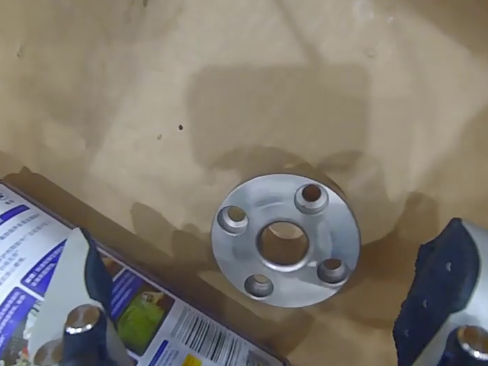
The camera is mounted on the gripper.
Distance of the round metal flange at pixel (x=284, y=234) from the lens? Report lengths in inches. approx. 5.2 in
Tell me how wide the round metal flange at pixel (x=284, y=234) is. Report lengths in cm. approx. 5.5 cm
